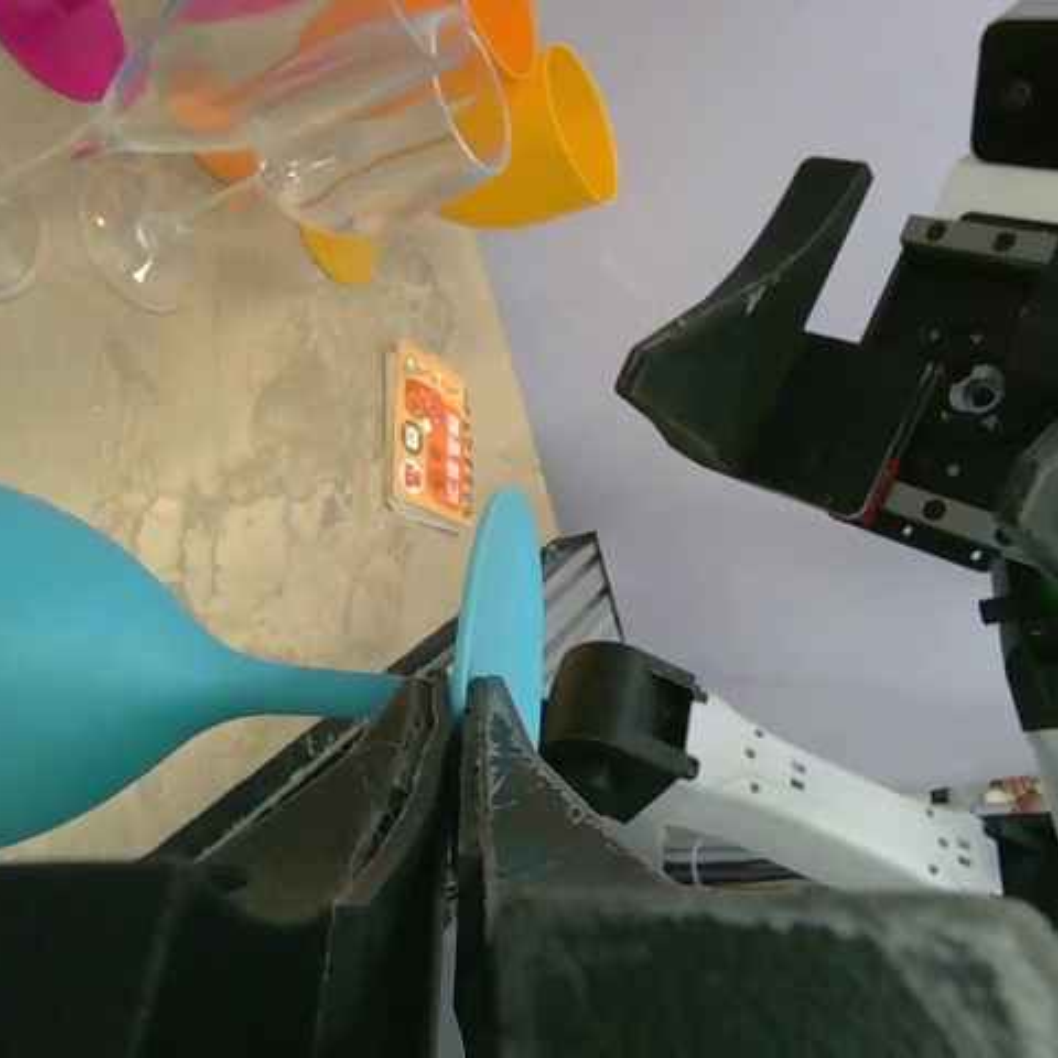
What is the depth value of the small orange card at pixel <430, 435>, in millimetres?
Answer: Around 610 mm.
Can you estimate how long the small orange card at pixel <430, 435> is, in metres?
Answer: Somewhere around 0.113 m.
